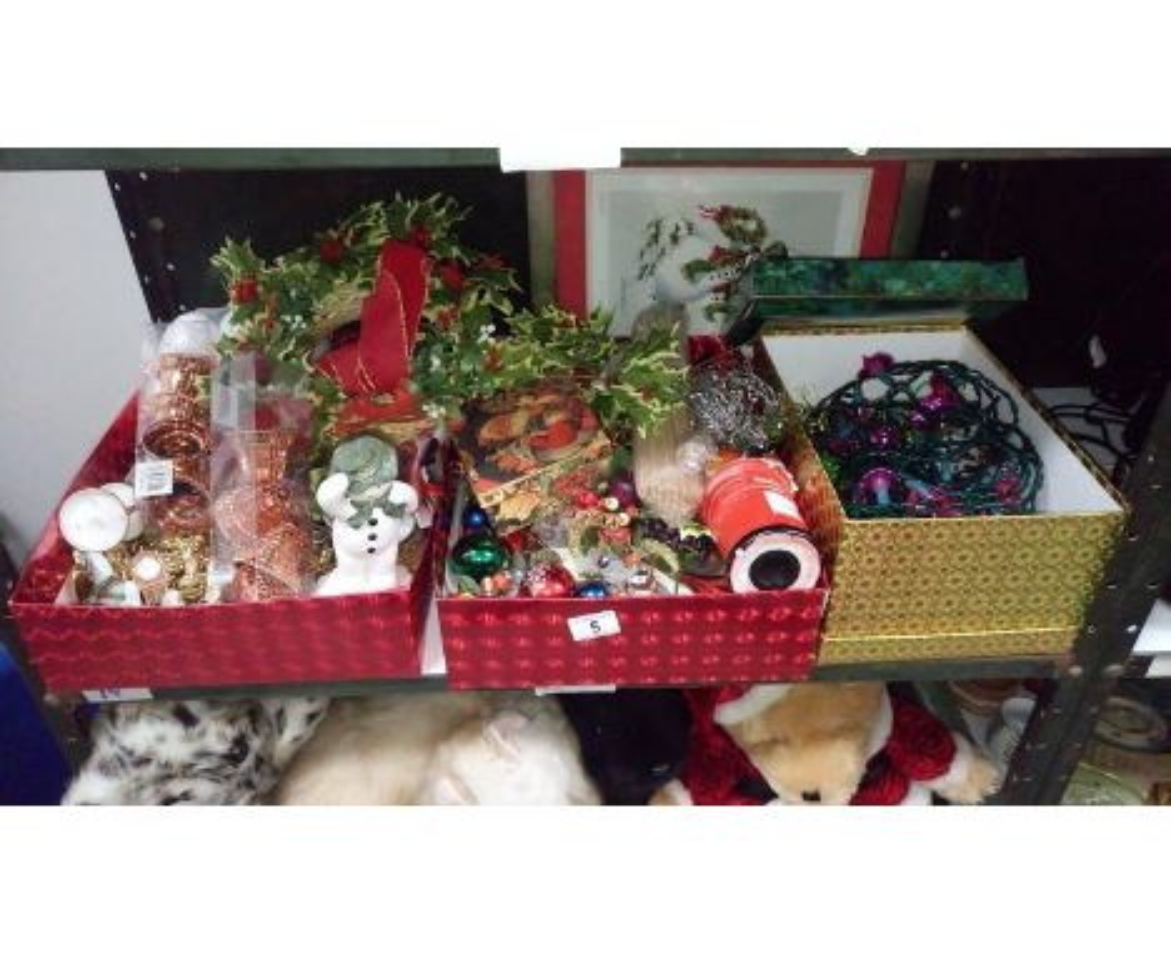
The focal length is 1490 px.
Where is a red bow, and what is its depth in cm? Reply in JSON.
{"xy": [384, 331], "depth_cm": 112.9}
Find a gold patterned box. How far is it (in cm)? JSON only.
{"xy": [947, 554], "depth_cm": 108.1}
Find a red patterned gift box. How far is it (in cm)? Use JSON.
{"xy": [208, 626], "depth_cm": 107.9}
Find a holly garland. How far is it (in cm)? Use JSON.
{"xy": [449, 321], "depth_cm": 115.1}
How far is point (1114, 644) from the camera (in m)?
1.140
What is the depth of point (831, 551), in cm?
108.4
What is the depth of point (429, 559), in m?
1.124
